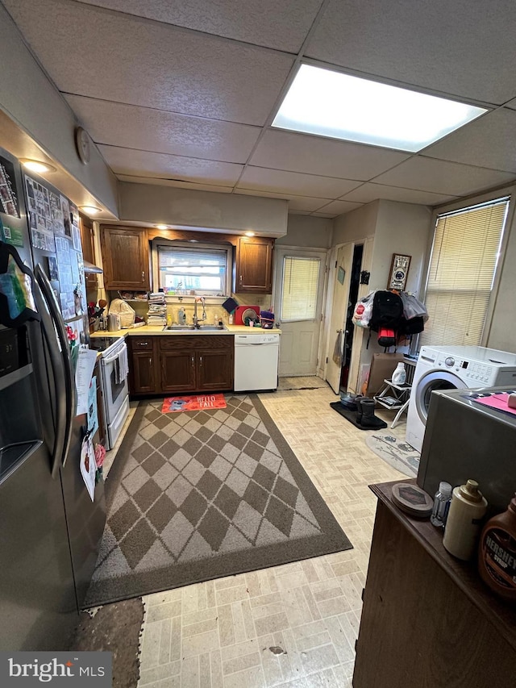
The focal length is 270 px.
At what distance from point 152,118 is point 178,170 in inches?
33.7

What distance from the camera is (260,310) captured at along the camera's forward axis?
405 centimetres

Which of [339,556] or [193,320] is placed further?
[193,320]

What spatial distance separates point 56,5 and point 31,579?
2082 millimetres

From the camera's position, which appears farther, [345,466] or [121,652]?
[345,466]

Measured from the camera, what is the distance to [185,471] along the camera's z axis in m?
2.18

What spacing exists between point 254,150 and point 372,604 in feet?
9.04

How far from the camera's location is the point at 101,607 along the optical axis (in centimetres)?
126

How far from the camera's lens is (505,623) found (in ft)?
1.71

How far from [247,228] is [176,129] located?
1557 mm

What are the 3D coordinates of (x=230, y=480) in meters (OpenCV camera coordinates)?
(-0.22, 1.07, 2.11)

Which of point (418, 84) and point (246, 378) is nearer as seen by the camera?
point (418, 84)

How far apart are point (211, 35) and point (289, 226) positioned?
303 cm

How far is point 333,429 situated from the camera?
2.94 metres

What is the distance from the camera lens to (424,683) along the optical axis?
0.70 metres

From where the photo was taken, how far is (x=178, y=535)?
163cm

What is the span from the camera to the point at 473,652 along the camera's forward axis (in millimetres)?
591

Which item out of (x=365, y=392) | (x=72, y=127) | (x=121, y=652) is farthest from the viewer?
(x=365, y=392)

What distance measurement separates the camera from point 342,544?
5.31 feet

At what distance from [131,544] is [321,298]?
12.8ft

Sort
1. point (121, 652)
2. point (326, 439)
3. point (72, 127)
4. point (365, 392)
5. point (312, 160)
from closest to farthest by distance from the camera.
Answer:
point (121, 652)
point (72, 127)
point (312, 160)
point (326, 439)
point (365, 392)

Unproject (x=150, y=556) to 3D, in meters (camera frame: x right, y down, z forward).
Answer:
(-0.61, 1.19, 1.50)

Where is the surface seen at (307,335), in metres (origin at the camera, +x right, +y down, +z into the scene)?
(0.84, -0.14, 4.52)
